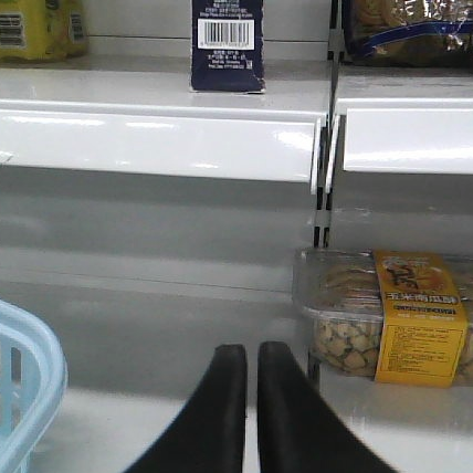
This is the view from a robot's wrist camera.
Q1. If we moved the yellow label instead of the camera, which way sideways would it need to go to be horizontally centred in the photo?
A1. left

Q2. Quick check: is the yellow label more than 40 mm wide?
A2. Yes.

Q3. How must the yellow snack bag at (25, 28) translate in the camera frame (left/right, up/down, forward/back) to arrive where the yellow label at (423, 334) is? [mm] Positive means right and down and forward.
A3. [+356, +273, +15]

